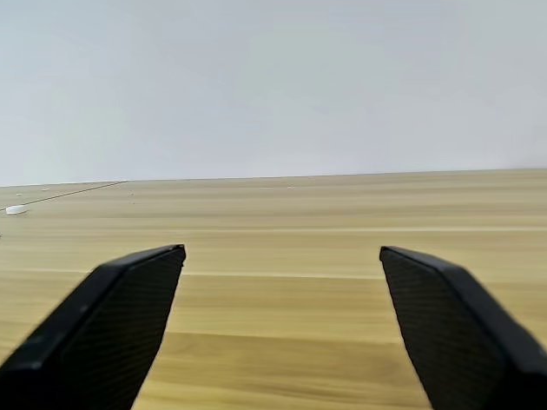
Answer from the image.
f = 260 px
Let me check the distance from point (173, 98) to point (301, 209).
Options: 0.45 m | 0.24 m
0.45 m

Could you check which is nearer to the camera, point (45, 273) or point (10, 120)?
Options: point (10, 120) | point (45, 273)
point (45, 273)

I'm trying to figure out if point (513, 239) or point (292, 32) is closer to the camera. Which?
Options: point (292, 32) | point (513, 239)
point (513, 239)

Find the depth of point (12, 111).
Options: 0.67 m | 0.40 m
0.67 m

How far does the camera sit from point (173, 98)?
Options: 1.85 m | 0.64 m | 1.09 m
0.64 m

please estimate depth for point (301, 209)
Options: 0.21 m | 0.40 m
0.40 m

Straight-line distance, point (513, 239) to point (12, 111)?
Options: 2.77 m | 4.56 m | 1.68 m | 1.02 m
1.02 m

